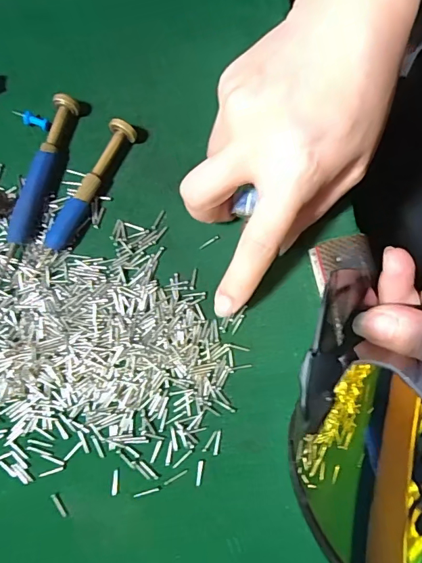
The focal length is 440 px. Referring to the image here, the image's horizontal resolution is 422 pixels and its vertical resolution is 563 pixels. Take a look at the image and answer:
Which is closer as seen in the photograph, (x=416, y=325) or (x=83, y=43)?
(x=416, y=325)

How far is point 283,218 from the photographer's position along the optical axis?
0.625ft

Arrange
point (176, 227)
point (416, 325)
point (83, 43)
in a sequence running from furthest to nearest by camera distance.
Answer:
point (83, 43) > point (176, 227) > point (416, 325)

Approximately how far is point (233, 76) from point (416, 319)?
0.433 feet

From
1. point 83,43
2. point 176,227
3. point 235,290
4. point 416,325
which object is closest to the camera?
point 416,325

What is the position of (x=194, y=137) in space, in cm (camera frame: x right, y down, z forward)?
(-1.0, -8.3, 25.3)

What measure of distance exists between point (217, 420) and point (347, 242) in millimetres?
116

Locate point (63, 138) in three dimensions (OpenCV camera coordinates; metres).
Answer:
(-0.083, -0.080, 0.247)

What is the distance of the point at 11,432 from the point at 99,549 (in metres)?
0.071

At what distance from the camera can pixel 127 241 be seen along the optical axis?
0.238 m

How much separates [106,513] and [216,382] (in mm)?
81

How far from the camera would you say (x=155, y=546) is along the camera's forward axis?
21.0 cm

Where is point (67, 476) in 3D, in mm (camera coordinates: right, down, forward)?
(-70, 95, 215)

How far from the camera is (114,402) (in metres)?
0.220

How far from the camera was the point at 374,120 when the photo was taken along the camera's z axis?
0.626 feet

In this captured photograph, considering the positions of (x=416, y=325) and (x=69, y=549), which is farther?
(x=69, y=549)

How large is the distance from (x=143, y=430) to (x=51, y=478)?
0.162 ft

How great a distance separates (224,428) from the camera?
0.220 meters

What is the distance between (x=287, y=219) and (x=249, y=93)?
0.058m

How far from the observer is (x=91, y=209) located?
0.790 ft

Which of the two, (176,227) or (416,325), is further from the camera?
(176,227)

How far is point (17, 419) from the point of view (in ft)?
0.717

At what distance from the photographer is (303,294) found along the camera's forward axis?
0.236 m
